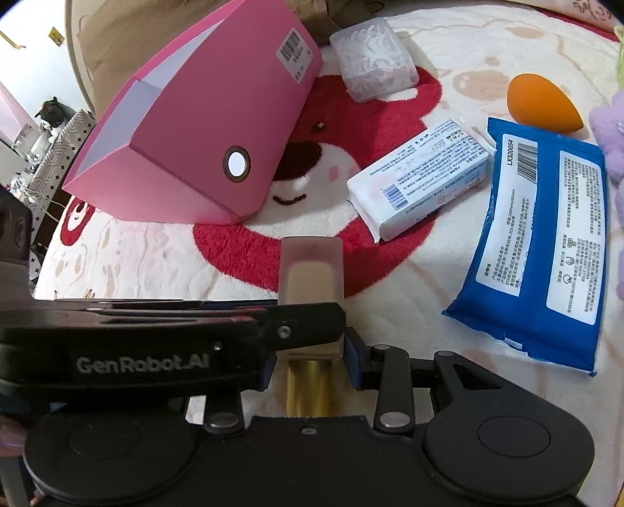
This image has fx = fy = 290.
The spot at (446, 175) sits 135 millimetres from the camera.
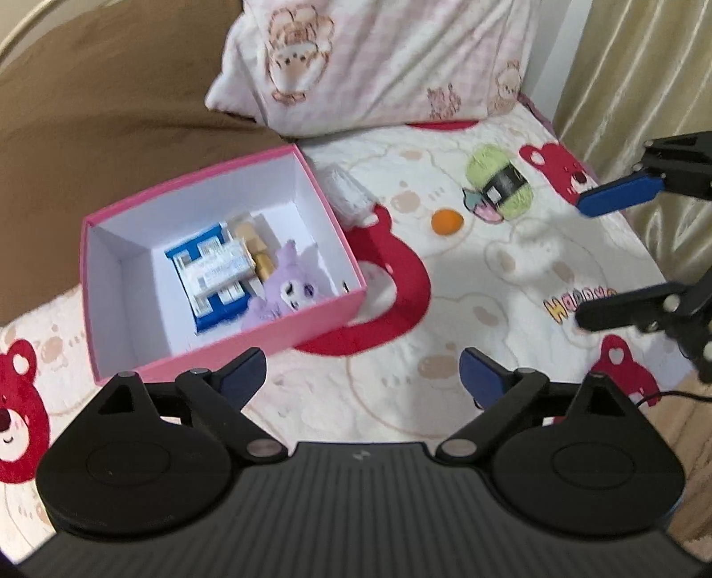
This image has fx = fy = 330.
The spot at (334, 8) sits 319 millimetres from the camera.
